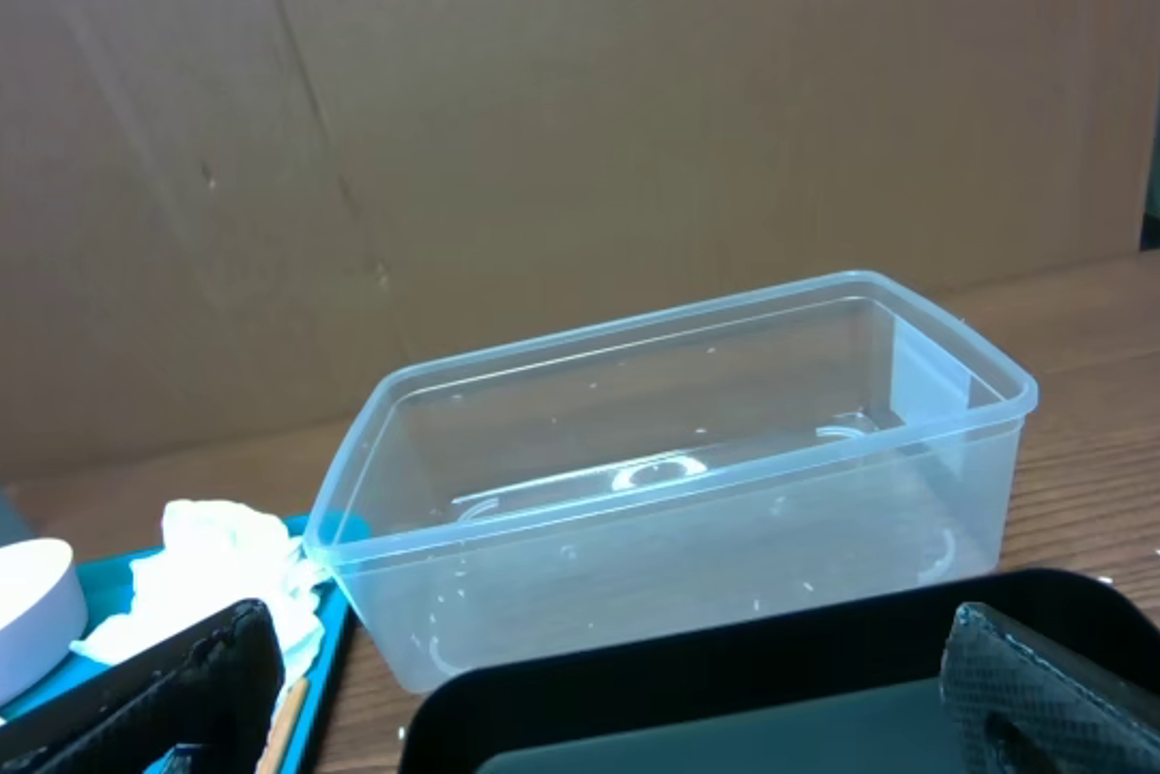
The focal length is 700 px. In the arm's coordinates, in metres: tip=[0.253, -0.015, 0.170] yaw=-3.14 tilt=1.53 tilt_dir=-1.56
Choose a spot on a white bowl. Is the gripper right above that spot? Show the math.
White bowl: at (1, 646)
Going straight down, the gripper lands: below the picture
Error right in the picture ~ -0.345 m
Error up in the picture ~ 0.182 m
Picture right, in the arm's axes = (cos(yaw), sin(yaw)) = (cos(-3.14), sin(-3.14)) = (-1.000, -0.002)
Picture up, in the arm's axes = (-sin(yaw), cos(yaw)) = (0.002, -1.000)
Move = error right * picture right + error up * picture up = -0.345 * (-1.000, -0.002) + 0.182 * (0.002, -1.000) = (0.345, -0.181) m
Goal = tip + move = (0.253, -0.015) + (0.345, -0.181) = (0.598, -0.196) m
Distance to move = sqrt(0.345**2 + (-0.181)**2) = 0.390 m
Lined up (within 0.02 m)? 0.390 >= 0.02, so no
